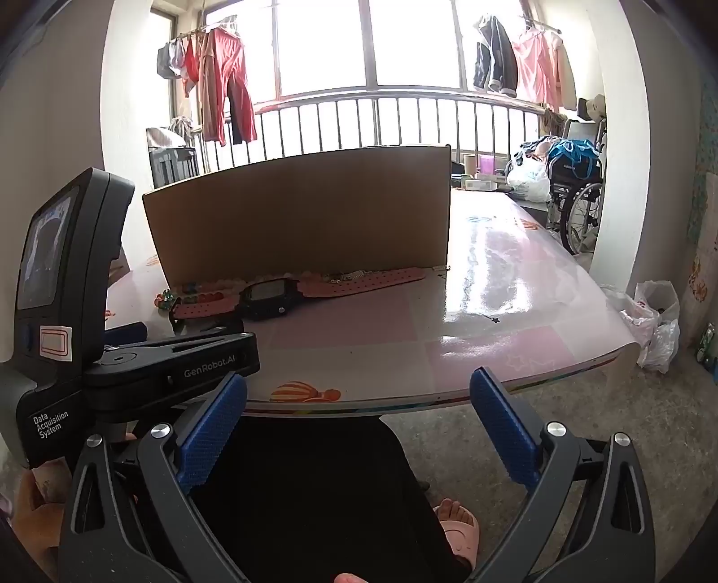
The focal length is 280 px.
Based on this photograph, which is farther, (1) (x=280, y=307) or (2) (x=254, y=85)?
(2) (x=254, y=85)

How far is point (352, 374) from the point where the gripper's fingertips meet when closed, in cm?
0.7

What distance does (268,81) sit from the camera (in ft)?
5.711

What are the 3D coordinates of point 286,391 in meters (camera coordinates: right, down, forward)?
(-0.035, 0.046, 0.128)

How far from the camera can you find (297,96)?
1.752 m

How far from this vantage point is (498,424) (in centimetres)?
7.4

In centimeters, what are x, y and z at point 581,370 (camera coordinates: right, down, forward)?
(12.8, 4.0, 11.4)

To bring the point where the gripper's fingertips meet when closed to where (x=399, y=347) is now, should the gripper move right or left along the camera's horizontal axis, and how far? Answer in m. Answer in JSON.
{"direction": "right", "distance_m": 0.023}

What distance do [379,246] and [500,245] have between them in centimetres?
15.8

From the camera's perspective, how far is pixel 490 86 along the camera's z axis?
1154 mm

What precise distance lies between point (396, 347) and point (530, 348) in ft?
0.261

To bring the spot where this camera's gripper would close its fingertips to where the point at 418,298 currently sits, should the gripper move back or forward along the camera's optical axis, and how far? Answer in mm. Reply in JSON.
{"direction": "forward", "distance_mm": 60}

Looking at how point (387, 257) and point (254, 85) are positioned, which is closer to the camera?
point (387, 257)

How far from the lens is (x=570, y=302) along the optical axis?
0.171 meters

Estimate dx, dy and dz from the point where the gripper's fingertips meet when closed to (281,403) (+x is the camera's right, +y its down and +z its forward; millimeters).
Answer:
(-37, 14, -6)

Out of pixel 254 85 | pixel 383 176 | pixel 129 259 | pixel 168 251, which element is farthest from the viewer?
pixel 254 85

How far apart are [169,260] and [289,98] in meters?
2.230

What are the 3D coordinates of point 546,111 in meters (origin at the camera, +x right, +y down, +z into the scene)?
(1.552, -1.535, 1.436)

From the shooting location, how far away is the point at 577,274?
213mm

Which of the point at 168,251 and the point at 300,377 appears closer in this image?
the point at 300,377

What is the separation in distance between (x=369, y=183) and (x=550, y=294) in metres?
0.168

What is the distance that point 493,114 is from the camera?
5.295 ft

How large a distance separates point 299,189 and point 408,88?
86.27 inches

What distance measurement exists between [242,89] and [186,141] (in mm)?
746

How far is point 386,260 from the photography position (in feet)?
0.744

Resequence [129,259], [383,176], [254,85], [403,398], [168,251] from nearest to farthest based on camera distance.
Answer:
[403,398], [383,176], [168,251], [129,259], [254,85]

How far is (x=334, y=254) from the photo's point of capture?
22.2 centimetres
